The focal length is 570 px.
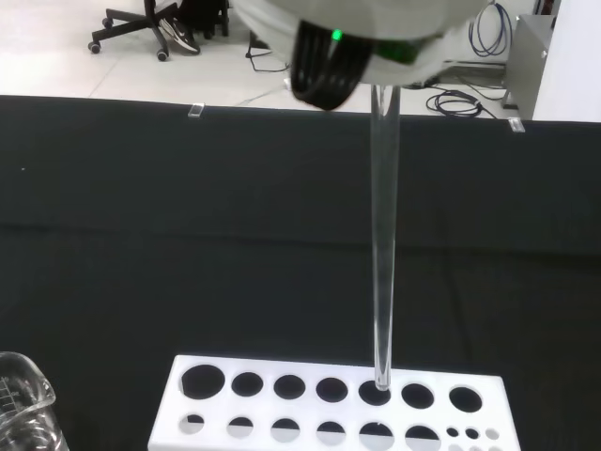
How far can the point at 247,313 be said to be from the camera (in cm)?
56.1

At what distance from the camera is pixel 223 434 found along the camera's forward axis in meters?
0.37

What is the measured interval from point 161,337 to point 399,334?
22.3cm

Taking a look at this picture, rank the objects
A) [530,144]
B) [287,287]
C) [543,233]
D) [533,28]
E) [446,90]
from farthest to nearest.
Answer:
[446,90], [533,28], [530,144], [543,233], [287,287]

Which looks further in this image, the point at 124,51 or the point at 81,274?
the point at 124,51

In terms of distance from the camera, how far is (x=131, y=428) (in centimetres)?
45.5

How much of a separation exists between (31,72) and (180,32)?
87.1cm

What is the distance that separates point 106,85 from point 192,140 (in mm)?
2460

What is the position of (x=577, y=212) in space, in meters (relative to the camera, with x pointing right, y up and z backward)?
(0.343, 0.017, -0.722)

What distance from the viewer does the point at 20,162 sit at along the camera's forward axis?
30.20 inches

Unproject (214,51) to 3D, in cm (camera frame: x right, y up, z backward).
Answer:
(-53.9, 106.7, -350.9)

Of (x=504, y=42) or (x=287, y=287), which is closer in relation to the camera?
(x=287, y=287)

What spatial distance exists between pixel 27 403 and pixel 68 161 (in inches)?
16.95

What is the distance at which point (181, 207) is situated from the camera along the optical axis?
69.9 cm

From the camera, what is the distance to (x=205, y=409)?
388 mm

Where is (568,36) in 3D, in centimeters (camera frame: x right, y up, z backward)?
(82.8, 59.4, -180.7)

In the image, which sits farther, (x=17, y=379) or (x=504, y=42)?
(x=504, y=42)

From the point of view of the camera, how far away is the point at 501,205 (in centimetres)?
72.9

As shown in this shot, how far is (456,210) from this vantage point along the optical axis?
71.6 cm

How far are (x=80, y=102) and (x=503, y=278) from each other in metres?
0.69

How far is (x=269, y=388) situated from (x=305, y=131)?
21.10 inches

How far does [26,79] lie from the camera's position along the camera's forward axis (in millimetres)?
3070

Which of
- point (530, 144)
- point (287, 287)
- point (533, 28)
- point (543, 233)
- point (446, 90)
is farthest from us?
point (446, 90)
